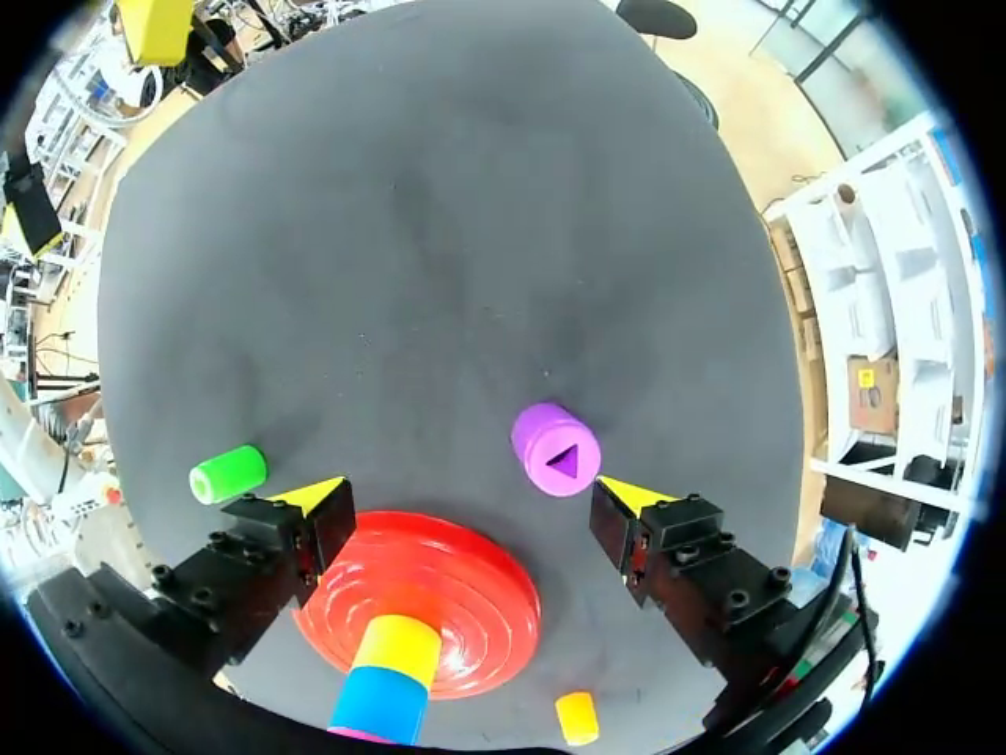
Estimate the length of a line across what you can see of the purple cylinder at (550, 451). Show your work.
Actual size ≈ 2.8 cm
Edge pixels: (525, 469), (586, 428)
Apparent size = √((586 - 525)² + (469 - 428)²) = 73 px
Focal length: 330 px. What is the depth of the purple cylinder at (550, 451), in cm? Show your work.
Distance = focal length · actual size / apparent size = 330 · 2.8 / 73 = 12.7 cm
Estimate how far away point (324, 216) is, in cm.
17.6
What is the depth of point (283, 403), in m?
0.176
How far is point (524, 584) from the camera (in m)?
0.163
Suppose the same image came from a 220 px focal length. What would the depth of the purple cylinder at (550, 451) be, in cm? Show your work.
Distance = focal length · actual size / apparent size = 220 · 2.8 / 73 = 8.4 cm
